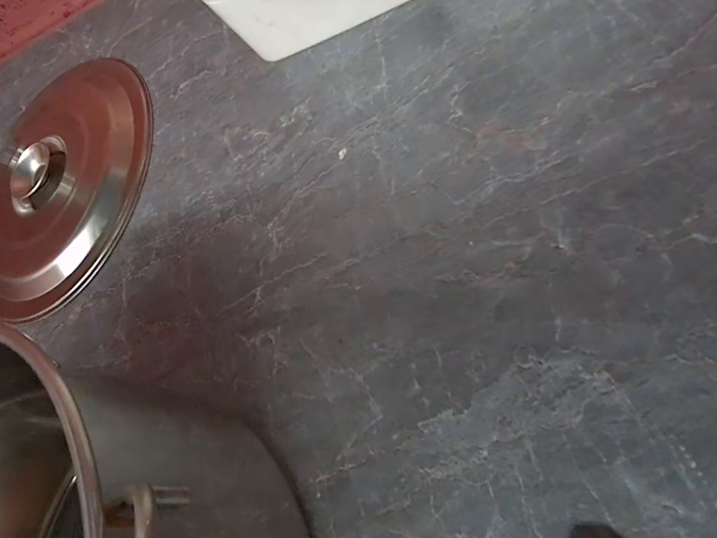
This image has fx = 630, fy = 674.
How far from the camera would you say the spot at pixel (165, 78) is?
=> I'd estimate 55.0 centimetres.
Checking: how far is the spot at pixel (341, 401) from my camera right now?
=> That's 38.0 centimetres.
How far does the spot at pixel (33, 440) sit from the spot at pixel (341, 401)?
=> About 20.1 centimetres, straight-line.
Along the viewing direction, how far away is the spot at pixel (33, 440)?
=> It's 38.9 centimetres away.
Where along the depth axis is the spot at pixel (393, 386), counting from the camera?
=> It's about 36.8 centimetres away.
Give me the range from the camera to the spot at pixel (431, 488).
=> The depth is 34.3 centimetres.
